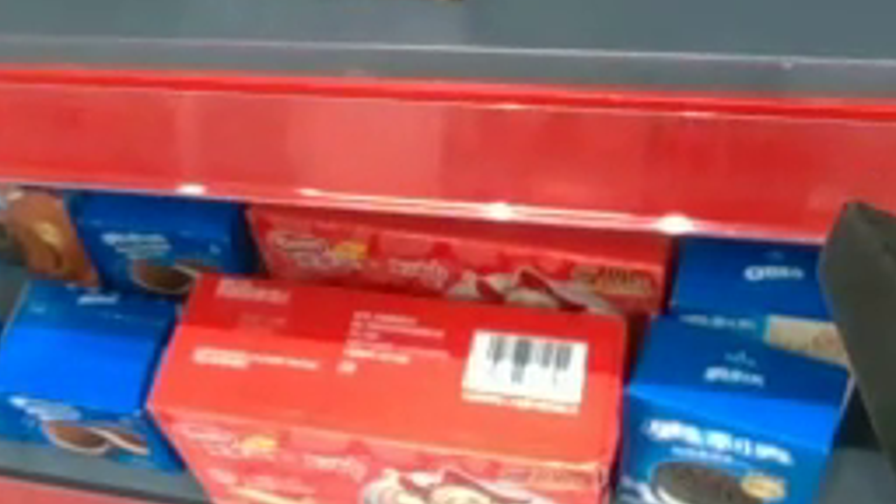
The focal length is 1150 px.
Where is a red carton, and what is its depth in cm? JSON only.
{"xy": [383, 418], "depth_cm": 57.6}
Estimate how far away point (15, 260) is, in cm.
83.9
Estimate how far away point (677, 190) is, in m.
0.315
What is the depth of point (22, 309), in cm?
74.4
